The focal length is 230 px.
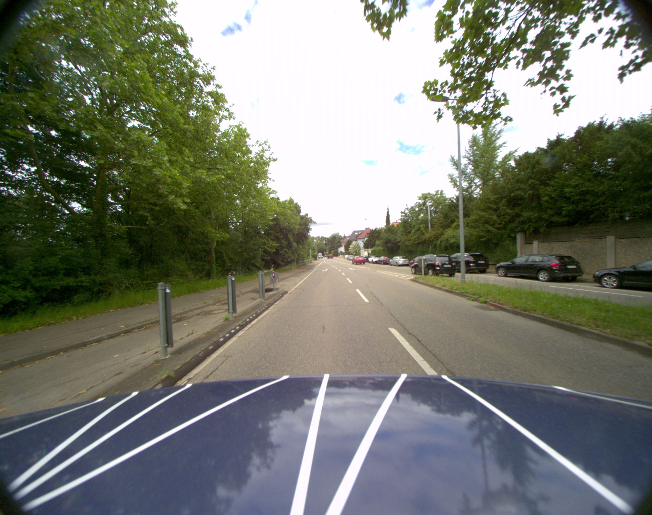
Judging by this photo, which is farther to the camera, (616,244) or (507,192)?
(507,192)

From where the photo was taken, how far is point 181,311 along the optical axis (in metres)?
8.04

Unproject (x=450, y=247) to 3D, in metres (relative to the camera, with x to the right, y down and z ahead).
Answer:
(13.69, -1.43, 25.37)

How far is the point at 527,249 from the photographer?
56.7ft

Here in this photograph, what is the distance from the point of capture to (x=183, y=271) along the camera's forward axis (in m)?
14.2

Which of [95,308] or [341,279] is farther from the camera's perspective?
[341,279]

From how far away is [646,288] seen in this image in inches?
351

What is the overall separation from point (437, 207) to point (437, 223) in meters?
2.70

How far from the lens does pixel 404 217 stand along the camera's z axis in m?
36.0

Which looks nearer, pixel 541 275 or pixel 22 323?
pixel 22 323

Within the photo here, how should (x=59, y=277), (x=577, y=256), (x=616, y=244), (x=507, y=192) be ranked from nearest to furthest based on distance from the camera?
(x=59, y=277), (x=616, y=244), (x=577, y=256), (x=507, y=192)

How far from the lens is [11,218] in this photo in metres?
7.19

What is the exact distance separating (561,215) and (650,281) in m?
7.80

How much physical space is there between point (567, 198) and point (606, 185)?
7.47 ft

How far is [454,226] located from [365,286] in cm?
1634

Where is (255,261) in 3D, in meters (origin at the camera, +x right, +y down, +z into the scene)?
(-6.78, 0.12, 21.71)

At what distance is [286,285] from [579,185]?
1869 centimetres

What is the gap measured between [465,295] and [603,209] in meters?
11.8

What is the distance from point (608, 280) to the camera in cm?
997

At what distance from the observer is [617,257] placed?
40.4 ft

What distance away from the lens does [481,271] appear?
61.4 feet

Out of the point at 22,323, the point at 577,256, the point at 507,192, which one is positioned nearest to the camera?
the point at 22,323

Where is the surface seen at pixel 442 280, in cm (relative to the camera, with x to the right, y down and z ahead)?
(597, 107, 1186)
